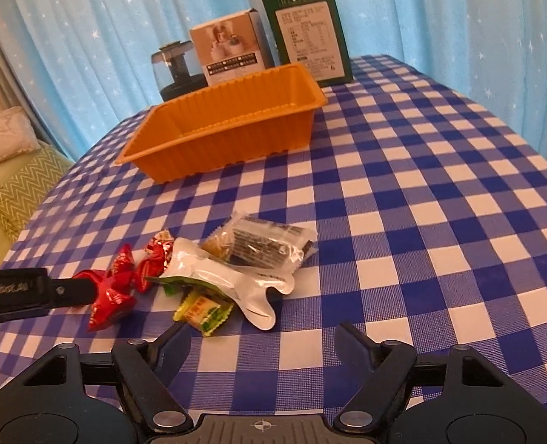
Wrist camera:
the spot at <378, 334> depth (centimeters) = 18
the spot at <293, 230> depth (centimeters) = 25
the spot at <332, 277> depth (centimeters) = 23
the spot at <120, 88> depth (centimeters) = 107
